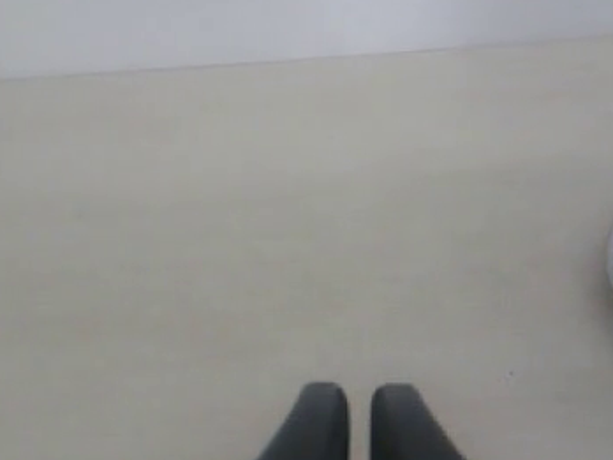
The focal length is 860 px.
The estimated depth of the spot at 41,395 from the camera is 0.385m.
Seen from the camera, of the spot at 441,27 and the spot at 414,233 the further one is the spot at 441,27.
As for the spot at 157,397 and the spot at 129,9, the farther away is the spot at 129,9.
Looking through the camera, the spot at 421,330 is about 0.399m away.
